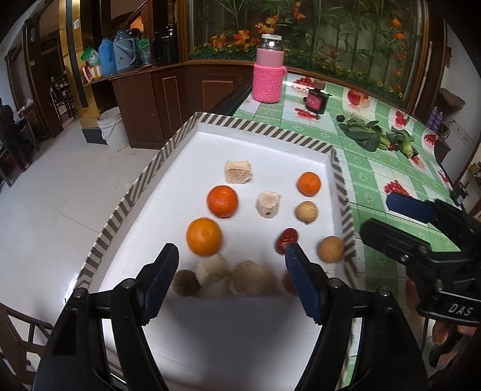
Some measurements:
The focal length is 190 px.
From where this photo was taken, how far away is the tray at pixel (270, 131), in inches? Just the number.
10.3
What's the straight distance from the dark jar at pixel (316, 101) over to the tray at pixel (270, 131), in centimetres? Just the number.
25.3
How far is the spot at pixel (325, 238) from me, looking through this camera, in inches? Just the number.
6.6
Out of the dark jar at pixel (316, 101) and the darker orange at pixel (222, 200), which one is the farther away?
dark jar
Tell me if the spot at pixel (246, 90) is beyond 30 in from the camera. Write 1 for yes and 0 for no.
0
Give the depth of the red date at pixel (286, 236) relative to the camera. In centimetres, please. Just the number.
16.9
